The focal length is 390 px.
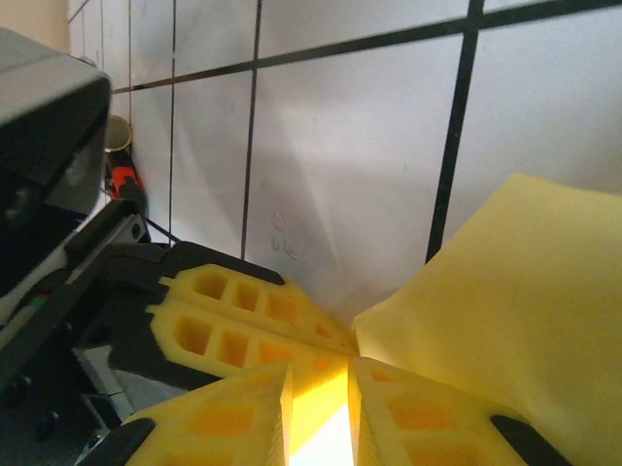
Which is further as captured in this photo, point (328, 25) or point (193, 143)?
point (193, 143)

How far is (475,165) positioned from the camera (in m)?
0.092

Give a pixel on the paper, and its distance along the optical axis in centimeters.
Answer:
(515, 302), 8.2 centimeters

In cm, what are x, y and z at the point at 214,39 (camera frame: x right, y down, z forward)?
(-4.9, -10.0, 19.2)

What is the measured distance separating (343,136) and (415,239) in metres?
0.043

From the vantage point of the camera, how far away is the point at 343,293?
0.131 meters

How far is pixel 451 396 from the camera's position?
0.069m

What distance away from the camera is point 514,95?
0.084 metres

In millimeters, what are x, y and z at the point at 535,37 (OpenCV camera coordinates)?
(47, -42, 80)

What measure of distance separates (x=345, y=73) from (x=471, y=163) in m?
0.054

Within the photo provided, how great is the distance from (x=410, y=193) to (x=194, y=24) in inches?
6.81

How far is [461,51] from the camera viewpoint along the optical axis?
0.093 m

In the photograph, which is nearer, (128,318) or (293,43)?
(128,318)

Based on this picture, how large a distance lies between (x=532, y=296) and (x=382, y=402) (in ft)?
0.128

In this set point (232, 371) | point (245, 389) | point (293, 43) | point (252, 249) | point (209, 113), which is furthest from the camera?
point (209, 113)

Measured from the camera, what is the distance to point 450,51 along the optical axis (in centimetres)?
9.5

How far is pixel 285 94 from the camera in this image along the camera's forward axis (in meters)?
0.149

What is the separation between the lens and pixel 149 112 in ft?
0.914
